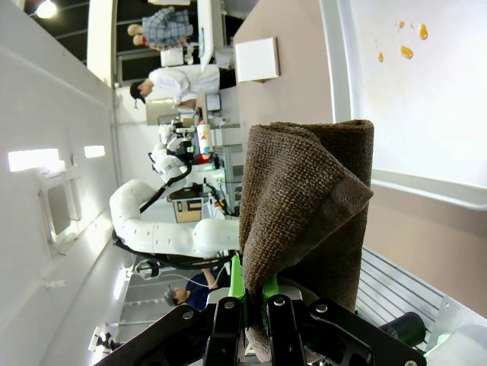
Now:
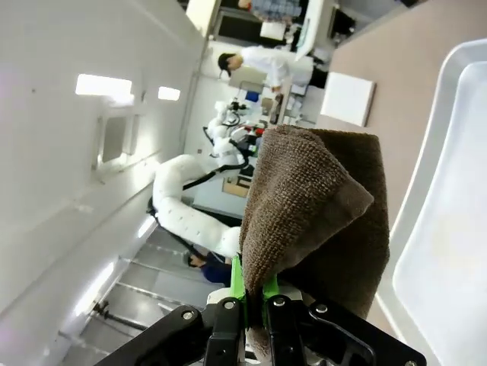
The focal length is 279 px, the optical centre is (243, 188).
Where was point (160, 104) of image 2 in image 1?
[90, 162]
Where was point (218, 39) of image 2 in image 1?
[123, 84]
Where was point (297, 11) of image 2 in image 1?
[190, 30]
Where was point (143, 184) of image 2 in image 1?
[101, 245]
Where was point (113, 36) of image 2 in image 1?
[28, 107]
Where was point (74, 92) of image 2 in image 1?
[9, 171]
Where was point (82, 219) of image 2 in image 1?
[57, 296]
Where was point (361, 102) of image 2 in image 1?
[269, 57]
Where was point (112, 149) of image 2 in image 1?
[61, 220]
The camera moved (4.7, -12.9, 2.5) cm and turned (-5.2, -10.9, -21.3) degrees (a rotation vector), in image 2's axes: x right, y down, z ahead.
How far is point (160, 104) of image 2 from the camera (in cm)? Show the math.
Same point in image 1: (90, 162)
Lens distortion: too large to triangulate
Estimated depth ≈ 419.1 cm
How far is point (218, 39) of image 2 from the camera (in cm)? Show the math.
Same point in image 1: (123, 84)
Lens distortion: too large to triangulate
Estimated depth ≈ 571.2 cm
